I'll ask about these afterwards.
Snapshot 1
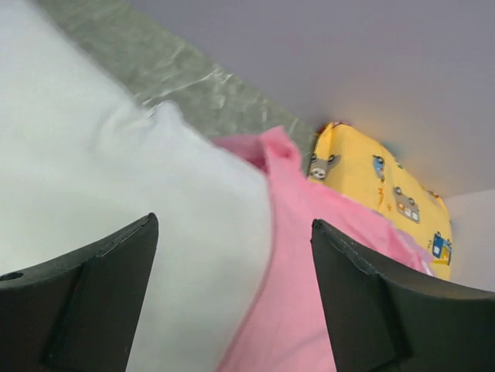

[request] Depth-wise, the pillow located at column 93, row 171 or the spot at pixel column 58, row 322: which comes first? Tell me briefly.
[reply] The spot at pixel column 58, row 322 sits closer.
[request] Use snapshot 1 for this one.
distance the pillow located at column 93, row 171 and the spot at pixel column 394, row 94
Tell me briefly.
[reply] approx 542 mm
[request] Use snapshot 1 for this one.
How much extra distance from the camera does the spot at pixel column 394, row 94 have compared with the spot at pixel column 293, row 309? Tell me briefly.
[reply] 313 mm farther.
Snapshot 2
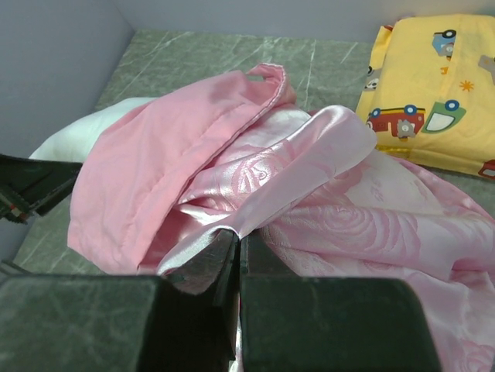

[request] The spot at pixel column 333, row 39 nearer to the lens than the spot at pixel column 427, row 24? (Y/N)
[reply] N.
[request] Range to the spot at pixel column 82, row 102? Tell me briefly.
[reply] 795 mm.
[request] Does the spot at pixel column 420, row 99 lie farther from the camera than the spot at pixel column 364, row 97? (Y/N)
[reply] N.
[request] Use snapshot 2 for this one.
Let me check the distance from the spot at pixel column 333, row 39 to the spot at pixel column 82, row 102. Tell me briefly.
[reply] Just about 651 mm.
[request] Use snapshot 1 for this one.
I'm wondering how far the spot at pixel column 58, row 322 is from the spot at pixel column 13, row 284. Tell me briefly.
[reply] About 14 mm, straight-line.
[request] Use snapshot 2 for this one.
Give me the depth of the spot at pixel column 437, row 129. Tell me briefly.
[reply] Maybe 464 mm.
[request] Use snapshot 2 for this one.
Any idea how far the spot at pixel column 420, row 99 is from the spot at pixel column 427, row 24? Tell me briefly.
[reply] That's roughly 150 mm.
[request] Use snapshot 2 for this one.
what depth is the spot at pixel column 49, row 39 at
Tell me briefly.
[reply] It's about 692 mm away.
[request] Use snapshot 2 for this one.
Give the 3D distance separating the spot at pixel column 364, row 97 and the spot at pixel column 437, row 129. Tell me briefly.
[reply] 161 mm
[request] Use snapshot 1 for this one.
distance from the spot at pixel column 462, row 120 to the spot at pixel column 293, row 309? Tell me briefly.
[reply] ~564 mm
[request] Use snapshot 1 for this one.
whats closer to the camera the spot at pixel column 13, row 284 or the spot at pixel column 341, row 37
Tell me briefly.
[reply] The spot at pixel column 13, row 284 is nearer.
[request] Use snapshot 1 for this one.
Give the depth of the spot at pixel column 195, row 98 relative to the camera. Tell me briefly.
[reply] 516 mm from the camera.
